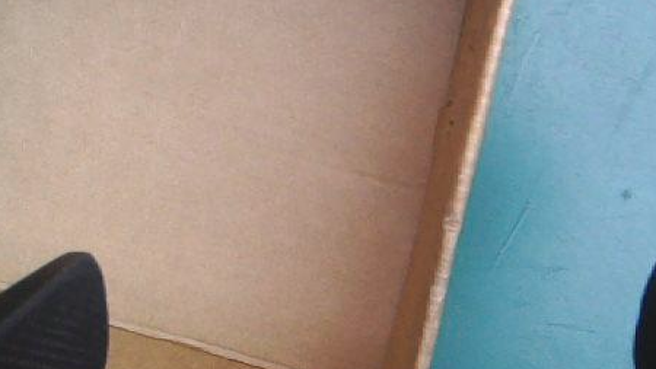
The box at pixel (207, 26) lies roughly 189 millimeters from the fingertips.
